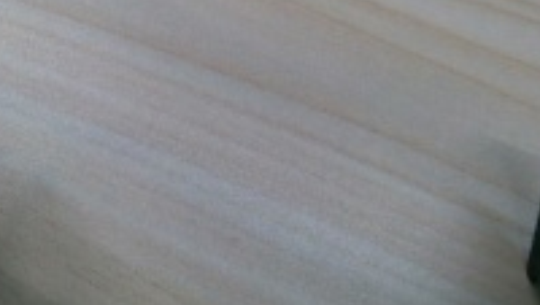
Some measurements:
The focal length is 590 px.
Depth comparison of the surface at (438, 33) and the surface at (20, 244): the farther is the surface at (438, 33).
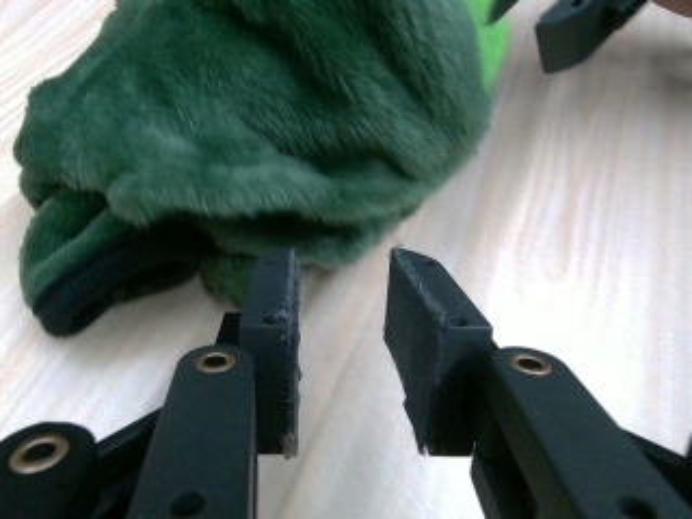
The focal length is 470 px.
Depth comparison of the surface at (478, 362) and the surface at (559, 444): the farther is the surface at (478, 362).
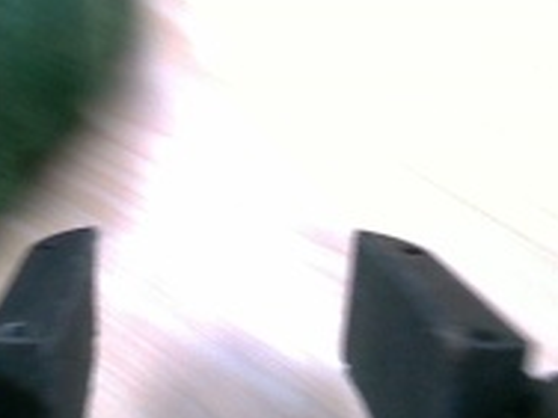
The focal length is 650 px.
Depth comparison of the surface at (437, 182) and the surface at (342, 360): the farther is the surface at (437, 182).
